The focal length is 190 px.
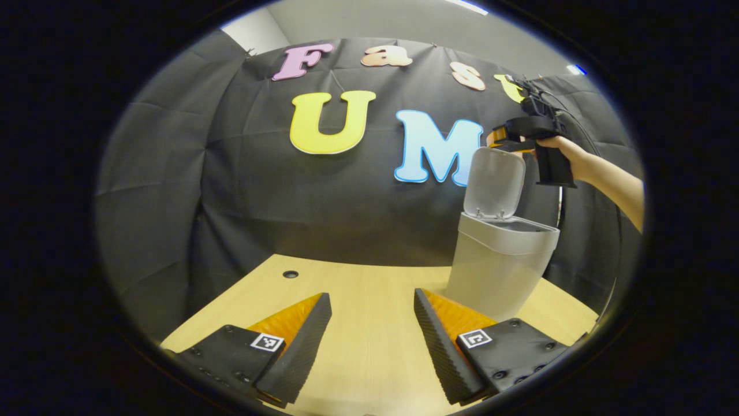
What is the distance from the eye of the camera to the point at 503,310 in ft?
0.949

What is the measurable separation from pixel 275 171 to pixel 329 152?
24.6 cm

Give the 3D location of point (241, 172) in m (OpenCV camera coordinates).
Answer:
(-0.580, -0.213, 0.687)

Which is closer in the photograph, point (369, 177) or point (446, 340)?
point (446, 340)

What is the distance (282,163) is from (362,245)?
506mm

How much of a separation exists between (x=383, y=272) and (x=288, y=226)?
0.443 meters

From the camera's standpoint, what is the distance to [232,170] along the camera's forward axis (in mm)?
685

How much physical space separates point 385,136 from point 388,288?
636 millimetres

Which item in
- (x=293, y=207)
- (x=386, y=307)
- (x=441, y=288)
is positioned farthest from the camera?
(x=293, y=207)

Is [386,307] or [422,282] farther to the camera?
[422,282]

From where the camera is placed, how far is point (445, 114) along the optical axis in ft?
2.095

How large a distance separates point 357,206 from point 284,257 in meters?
0.424

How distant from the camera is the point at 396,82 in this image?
0.617 meters

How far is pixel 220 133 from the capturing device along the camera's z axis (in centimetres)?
65.1

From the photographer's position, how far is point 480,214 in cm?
44.6

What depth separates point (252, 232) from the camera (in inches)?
28.86

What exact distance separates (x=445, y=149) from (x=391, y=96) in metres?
0.344

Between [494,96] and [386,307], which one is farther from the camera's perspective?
[494,96]

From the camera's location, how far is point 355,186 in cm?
69.3

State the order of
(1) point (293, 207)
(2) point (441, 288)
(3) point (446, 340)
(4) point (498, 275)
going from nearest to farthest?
(3) point (446, 340) < (4) point (498, 275) < (2) point (441, 288) < (1) point (293, 207)

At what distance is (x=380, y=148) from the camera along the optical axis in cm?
66.8

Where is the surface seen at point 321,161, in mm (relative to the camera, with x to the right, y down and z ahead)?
(-179, -230, 678)

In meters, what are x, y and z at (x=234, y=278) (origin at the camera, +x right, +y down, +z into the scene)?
(-0.749, 0.416, 0.774)
